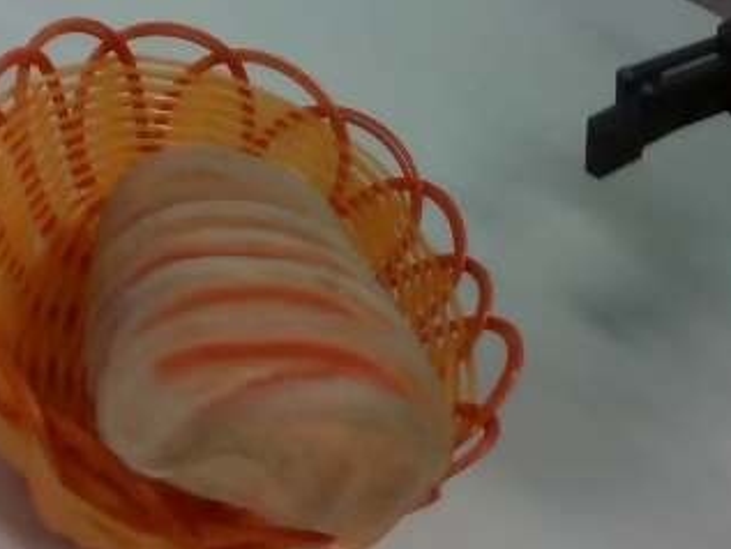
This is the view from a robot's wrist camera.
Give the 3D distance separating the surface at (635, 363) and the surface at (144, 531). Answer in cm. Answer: roughly 23.9 cm
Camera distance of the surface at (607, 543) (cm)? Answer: roughly 39.7 cm
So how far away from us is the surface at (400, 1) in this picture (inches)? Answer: roughly 26.3 in
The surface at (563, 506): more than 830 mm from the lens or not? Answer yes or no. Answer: no
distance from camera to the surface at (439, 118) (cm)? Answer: roughly 57.8 cm
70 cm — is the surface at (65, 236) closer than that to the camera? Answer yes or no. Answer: yes
